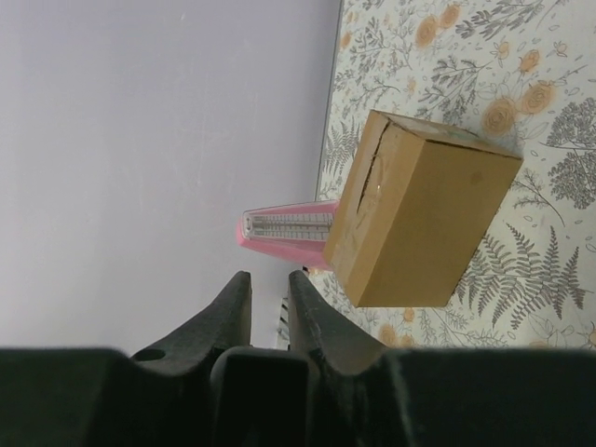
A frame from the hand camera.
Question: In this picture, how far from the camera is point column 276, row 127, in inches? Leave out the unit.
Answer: 32.6

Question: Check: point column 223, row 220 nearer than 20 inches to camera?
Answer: No

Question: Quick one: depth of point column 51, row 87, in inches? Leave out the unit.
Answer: 26.1

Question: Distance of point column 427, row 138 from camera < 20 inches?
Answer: Yes

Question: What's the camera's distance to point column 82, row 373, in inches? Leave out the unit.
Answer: 1.2

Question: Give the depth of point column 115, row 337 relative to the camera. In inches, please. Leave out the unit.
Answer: 29.9

